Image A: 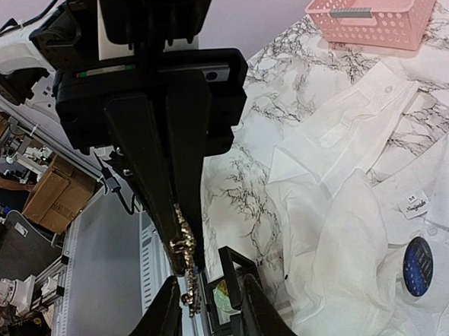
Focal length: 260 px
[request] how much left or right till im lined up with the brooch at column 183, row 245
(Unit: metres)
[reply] 0.010 m to the left.
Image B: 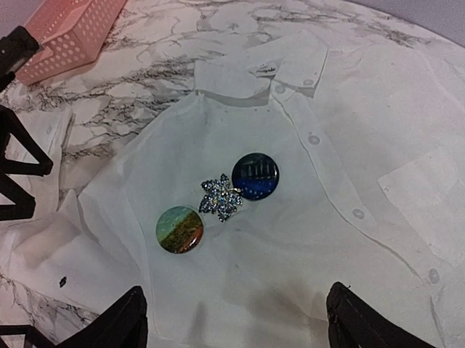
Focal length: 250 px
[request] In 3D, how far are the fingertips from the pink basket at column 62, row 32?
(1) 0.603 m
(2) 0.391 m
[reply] 2
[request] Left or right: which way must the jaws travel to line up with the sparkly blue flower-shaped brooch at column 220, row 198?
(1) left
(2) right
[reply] 1
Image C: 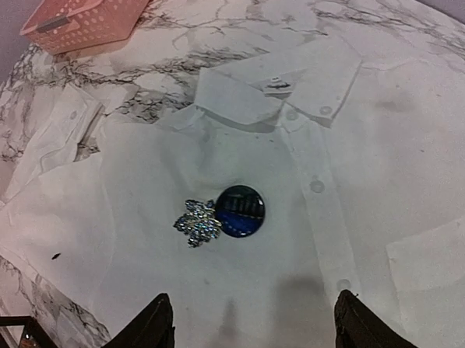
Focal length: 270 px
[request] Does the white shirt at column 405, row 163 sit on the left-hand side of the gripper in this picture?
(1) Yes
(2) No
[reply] 2
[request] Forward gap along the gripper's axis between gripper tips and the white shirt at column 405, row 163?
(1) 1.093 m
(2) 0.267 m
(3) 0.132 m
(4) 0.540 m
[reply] 3
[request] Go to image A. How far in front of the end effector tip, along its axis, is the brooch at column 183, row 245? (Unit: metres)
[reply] 0.006 m.
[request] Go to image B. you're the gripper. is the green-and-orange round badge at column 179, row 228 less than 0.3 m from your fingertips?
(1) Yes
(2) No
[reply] 1
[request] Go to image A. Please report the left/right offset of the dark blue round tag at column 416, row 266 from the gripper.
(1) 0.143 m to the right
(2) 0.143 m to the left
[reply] 1
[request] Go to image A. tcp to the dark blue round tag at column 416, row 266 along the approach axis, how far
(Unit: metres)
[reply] 0.018 m.
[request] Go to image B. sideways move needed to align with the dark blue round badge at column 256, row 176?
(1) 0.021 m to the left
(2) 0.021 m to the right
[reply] 2
